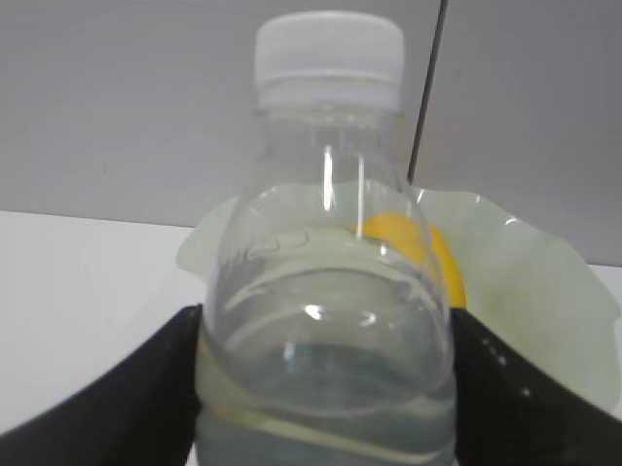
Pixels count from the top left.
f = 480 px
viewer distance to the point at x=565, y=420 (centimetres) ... 7.3
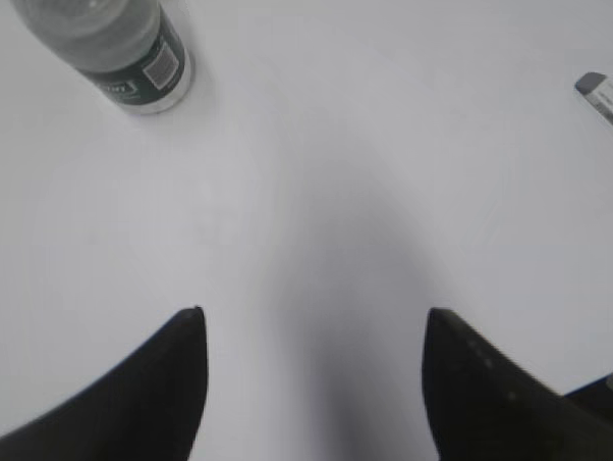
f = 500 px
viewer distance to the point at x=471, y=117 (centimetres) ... 32.8
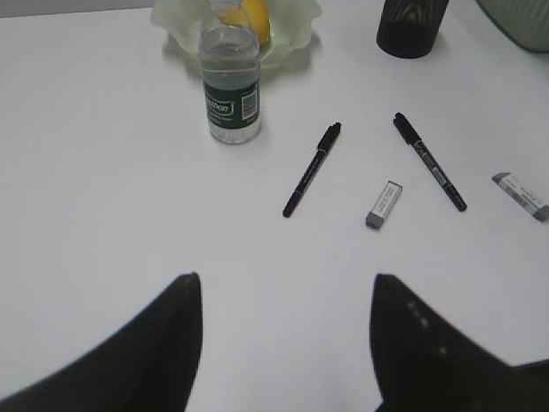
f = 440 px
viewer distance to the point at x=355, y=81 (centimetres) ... 55.1
